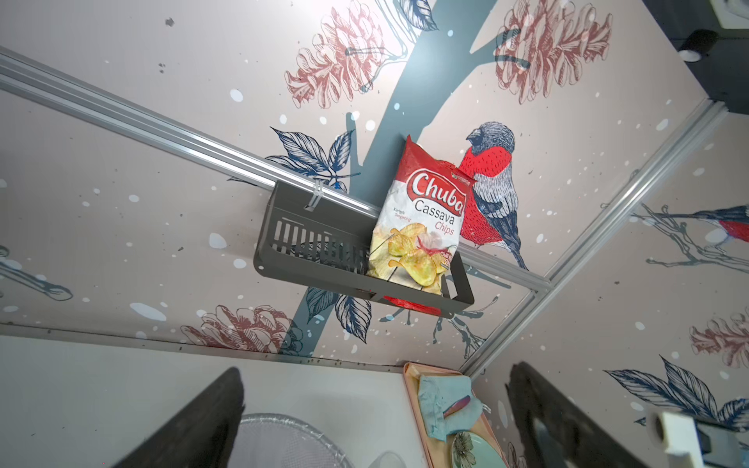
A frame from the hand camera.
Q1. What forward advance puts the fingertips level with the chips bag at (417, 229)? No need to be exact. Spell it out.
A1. Three hundred fifty-seven millimetres

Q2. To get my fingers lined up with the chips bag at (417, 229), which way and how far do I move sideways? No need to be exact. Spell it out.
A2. Eighty millimetres right

